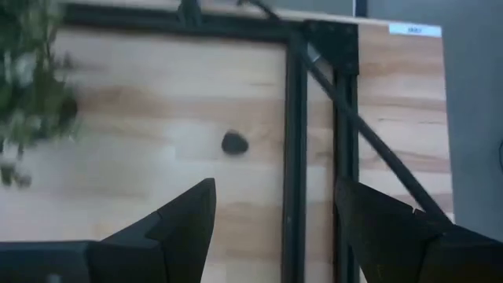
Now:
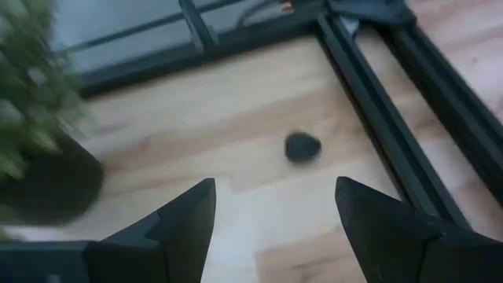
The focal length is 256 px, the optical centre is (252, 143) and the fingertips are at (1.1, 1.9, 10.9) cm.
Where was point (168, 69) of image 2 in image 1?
[149, 28]
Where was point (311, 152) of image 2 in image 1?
[240, 149]
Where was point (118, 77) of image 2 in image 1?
[101, 19]
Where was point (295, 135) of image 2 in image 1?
[232, 133]
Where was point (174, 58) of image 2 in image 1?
[157, 23]
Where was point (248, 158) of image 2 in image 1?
[194, 136]
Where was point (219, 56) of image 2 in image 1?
[198, 34]
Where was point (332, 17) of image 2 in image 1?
[302, 41]
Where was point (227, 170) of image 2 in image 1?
[176, 139]
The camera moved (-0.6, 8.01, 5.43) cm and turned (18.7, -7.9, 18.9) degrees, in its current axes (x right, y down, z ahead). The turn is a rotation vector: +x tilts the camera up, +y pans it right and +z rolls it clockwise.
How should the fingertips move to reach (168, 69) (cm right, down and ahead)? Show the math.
Match in image 1: (149, 28)
Lens distortion: small
Without the rotation = (149, 28) rotated by (-18.7, 7.9, -18.9) degrees = (178, 149)
Parallax in y = 149 − 69 = 80 px
Pixels from centre = 149 − 143 = 6 px
Depth = (focal length × move down − pixels from centre × move ahead) ÷ parallax = (256 × 8.01 − 6 × 5.43) ÷ 80 = (2050.56 − 32.58) ÷ 80 = 2017.98 ÷ 80 = 25.2 cm
Right of the camera = (x − centre x) × depth ÷ focal length = (168 − 252) × 25.2 ÷ 256 = -8.3 cm
Down from the camera = (y − centre y) × depth ÷ focal length = (69 − 143) × 25.2 ÷ 256 = -7.3 cm
Offset = (right, down, depth) − fingertips = (-8.3, -7.3, 25.2) − (1.1, 1.9, 10.9) = (-9.4, -9.2, 14.3) cm
Between the fingers? no
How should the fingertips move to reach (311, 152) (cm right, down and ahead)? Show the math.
Match in image 1: (240, 149)
Lens distortion: small
Without the rotation = (240, 149) rotated by (-18.7, 7.9, -18.9) degrees = (293, 233)
Parallax in y = 233 − 152 = 81 px
Pixels from centre = 233 − 143 = 90 px
Depth = (focal length × move down − pixels from centre × move ahead) ÷ parallax = (256 × 8.01 − 90 × 5.43) ÷ 81 = (2050.56 − 488.7) ÷ 81 = 1561.86 ÷ 81 = 19.3 cm
Right of the camera = (x − centre x) × depth ÷ focal length = (311 − 252) × 19.3 ÷ 256 = 4.4 cm
Down from the camera = (y − centre y) × depth ÷ focal length = (152 − 143) × 19.3 ÷ 256 = 0.7 cm
Offset = (right, down, depth) − fingertips = (4.4, 0.7, 19.3) − (1.1, 1.9, 10.9) = (3.3, -1.2, 8.4) cm
Between the fingers? no
